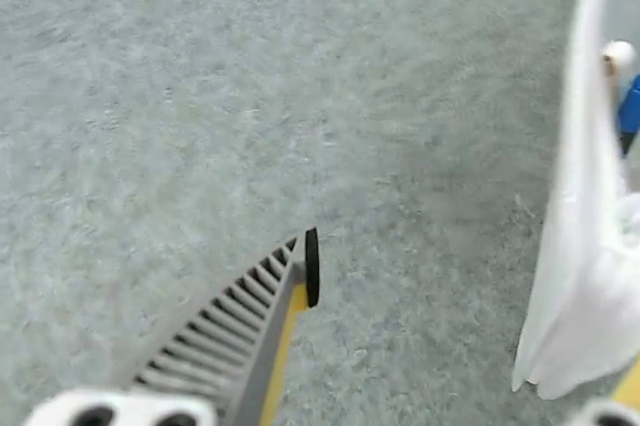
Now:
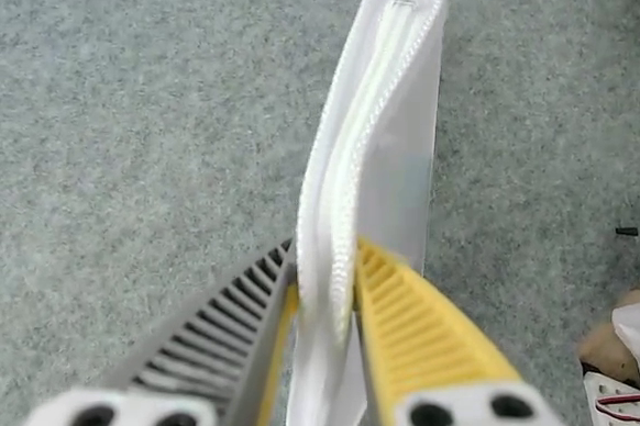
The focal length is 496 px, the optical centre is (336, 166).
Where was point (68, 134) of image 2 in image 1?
[105, 143]
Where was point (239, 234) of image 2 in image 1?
hidden
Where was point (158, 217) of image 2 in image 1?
[191, 249]
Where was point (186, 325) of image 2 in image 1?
on the gripper
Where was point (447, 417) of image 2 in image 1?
on the gripper
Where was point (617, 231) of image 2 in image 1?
out of view
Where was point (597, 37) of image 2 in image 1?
out of view
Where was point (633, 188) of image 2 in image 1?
out of view
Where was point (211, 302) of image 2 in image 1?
on the gripper
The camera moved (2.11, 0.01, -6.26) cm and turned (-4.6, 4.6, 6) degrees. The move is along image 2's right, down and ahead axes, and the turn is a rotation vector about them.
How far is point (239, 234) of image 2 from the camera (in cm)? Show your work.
In image 1: hidden, so can't triangulate
Depth by eye: about 35.5 cm
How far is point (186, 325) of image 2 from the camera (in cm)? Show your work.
In image 1: it moves with the camera, so can't triangulate
Depth by eye: about 9.2 cm
